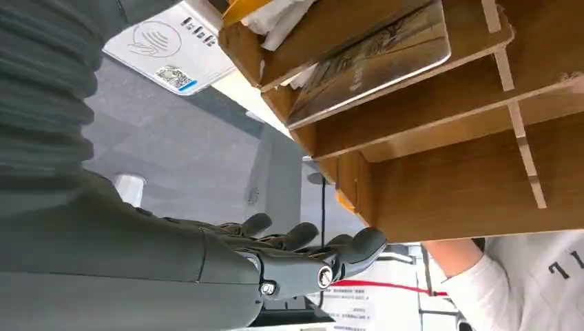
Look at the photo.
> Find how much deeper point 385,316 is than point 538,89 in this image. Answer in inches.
The depth gap between point 538,89 and the farther point 385,316 is 184 in.
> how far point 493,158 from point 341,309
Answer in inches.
In the real scene, point 493,158 and point 341,309 are separated by 221 in, point to point.
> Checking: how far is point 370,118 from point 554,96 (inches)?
The straight-line distance between point 370,118 and point 554,96 is 4 in.
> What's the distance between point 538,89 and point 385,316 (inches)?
As the crow flies, point 538,89 to point 385,316 is 215 in.
